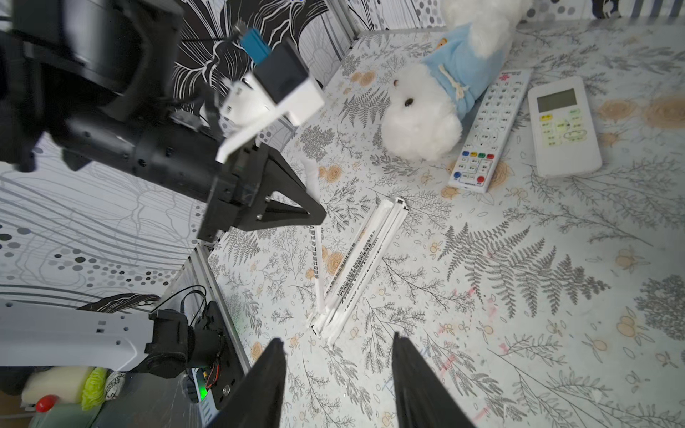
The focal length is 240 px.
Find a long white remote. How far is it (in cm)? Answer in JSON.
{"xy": [505, 94], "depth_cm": 33.8}
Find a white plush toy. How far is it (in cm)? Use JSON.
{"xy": [436, 90], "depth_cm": 32.1}
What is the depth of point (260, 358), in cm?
8.0
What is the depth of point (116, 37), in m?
0.137
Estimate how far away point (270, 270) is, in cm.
49.7
